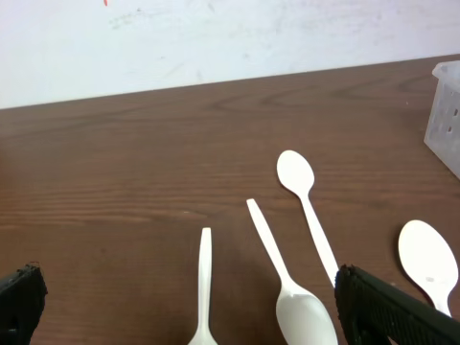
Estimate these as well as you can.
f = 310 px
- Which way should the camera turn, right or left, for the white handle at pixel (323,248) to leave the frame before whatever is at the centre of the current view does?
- Left.
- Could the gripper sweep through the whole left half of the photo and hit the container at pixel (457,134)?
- No.
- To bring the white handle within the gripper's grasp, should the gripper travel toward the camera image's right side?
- Yes.
